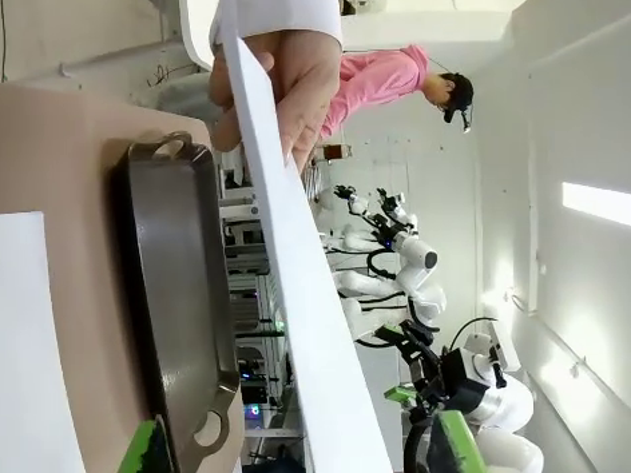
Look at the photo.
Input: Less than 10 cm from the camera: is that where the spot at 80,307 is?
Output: no
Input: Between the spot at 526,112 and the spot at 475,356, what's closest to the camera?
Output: the spot at 475,356
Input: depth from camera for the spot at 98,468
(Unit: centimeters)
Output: approximately 35.3 cm
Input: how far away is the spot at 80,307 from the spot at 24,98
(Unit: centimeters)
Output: approximately 17.8 cm
